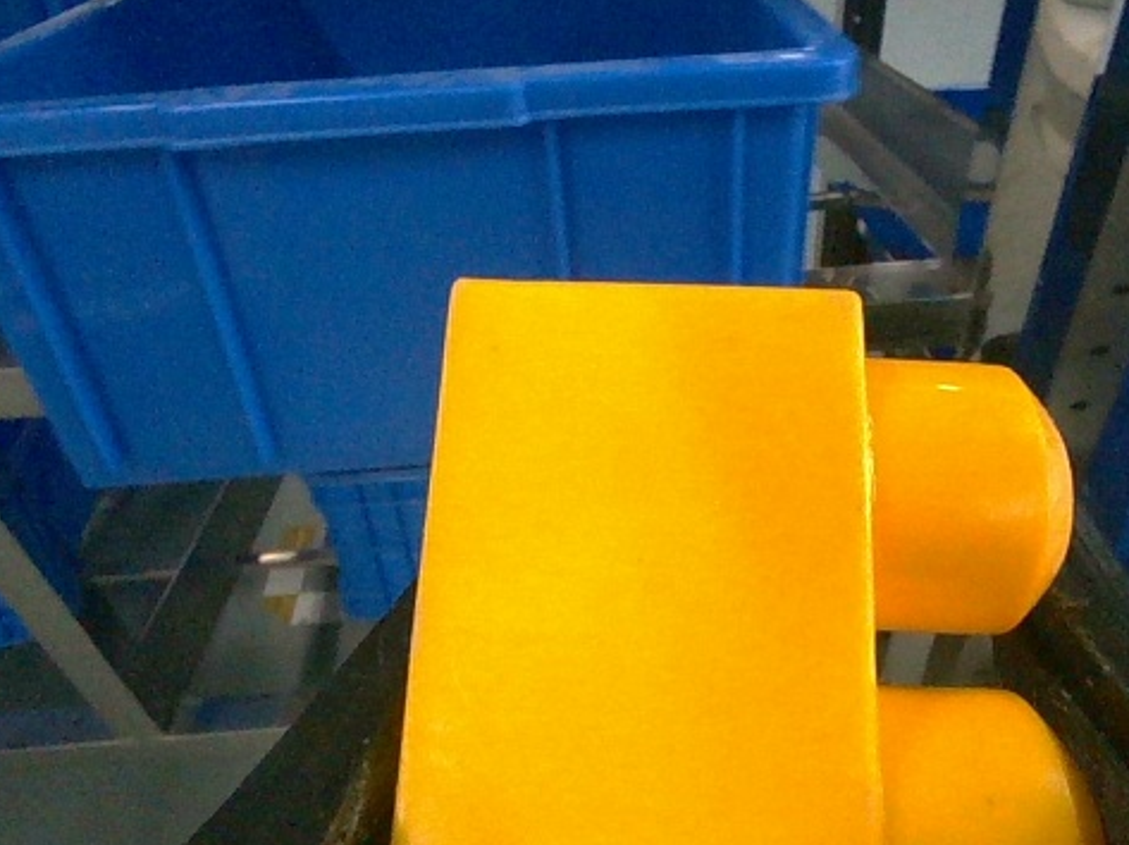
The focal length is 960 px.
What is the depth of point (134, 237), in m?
0.335
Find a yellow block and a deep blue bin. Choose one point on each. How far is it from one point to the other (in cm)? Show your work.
Yellow block: at (655, 631), depth ≈ 7.2 cm
Deep blue bin: at (368, 153), depth ≈ 32.1 cm
Gap in the image plane ≈ 13.3 cm
Depth gap = 32.1 - 7.2 = 24.9 cm
Total distance = √(gap in the image plane² + depth gap²) = √(13.3² + 24.9²) = 28.2 cm
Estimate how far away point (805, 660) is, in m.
0.072
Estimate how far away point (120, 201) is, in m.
0.327
